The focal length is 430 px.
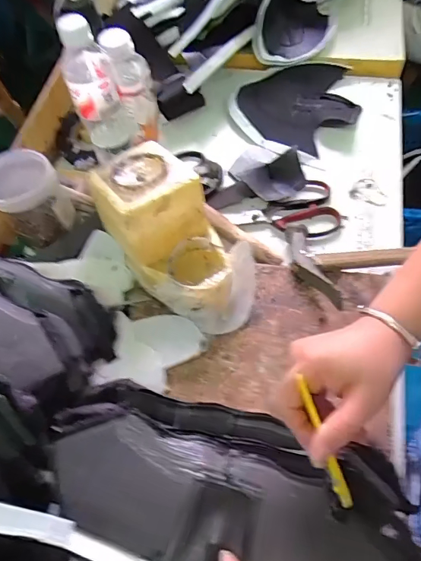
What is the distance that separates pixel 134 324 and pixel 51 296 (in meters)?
0.099

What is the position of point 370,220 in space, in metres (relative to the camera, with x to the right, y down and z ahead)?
(0.224, -0.085, 0.603)

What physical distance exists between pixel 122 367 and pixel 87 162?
32.8 centimetres

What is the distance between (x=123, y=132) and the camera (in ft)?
2.017

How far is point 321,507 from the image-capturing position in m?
0.349

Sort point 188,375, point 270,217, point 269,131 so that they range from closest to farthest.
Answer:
point 188,375
point 270,217
point 269,131

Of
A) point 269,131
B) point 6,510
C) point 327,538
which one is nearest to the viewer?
point 6,510

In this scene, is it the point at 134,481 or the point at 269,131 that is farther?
the point at 269,131

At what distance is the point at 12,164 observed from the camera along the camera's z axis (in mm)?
532

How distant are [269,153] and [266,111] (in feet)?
0.312

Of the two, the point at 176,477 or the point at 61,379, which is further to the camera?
the point at 61,379

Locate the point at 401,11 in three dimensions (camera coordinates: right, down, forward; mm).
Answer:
(426, -601, 957)

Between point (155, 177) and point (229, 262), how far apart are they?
0.417 ft

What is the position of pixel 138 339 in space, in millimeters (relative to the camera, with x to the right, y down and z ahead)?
(-82, 68, 498)

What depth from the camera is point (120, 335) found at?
1.663ft

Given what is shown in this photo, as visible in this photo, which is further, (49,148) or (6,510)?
(49,148)

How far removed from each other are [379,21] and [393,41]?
0.369 ft

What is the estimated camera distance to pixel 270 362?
0.482 m

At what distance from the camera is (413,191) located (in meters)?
1.069

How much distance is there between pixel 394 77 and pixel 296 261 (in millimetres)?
450

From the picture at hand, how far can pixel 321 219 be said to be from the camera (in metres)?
0.603

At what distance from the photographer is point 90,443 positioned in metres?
0.371

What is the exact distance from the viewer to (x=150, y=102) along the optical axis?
606 millimetres
